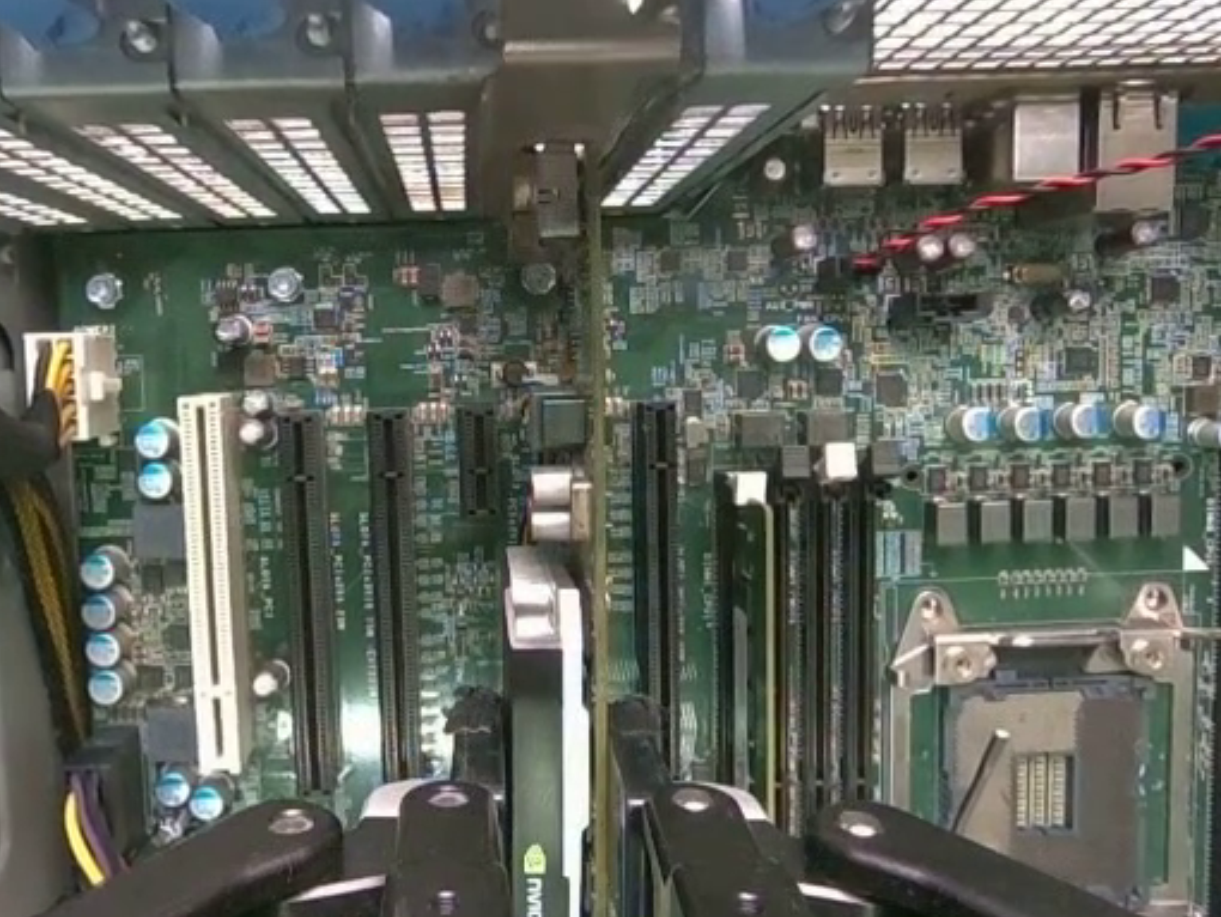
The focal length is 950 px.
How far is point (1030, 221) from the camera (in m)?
0.215
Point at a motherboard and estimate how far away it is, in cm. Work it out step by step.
Location: (915, 489)
Edge pixels: (78, 490), (1218, 543)
Span in the image = sqrt((1218 - 78)**2 + (543 - 490)**2) = 1141 px
Actual span ~ 27.6 cm
Depth = focal length * actual span / span in the image = 950 * 27.6 / 1141 = 23.0 cm
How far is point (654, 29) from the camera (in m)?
0.109
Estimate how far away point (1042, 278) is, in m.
0.221
